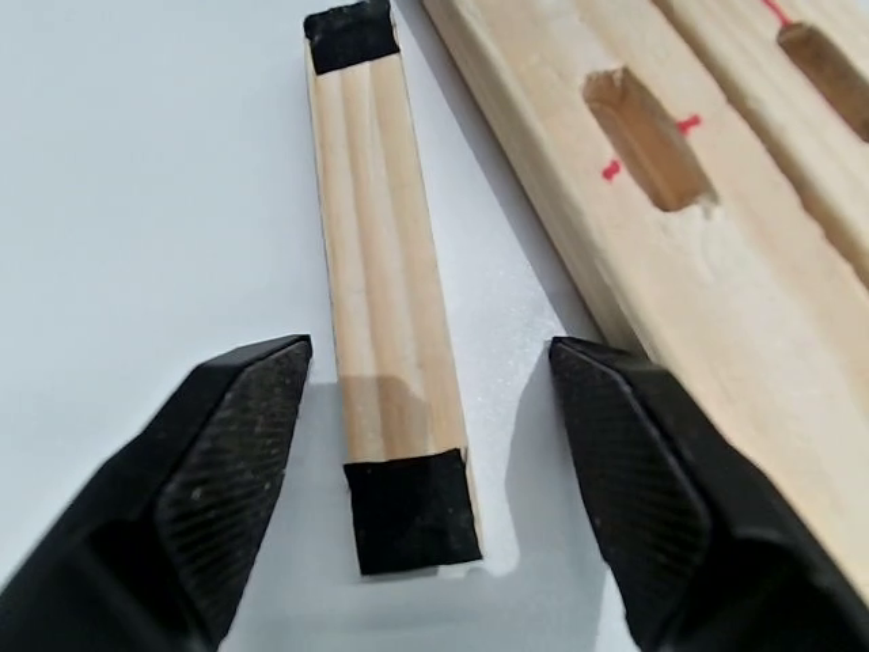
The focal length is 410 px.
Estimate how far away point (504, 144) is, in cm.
11.0
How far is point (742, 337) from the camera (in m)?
0.083
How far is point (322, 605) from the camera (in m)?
0.089
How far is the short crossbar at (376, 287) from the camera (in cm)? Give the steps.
Real span ≈ 2.6 cm
Edges: (331, 295), (439, 278)
Span in the image = sqrt((439 - 331)^2 + (295 - 278)^2) = 109 px
Depth = focal length * real span / span in the image = 410 * 2.6 / 109 = 9.8 cm
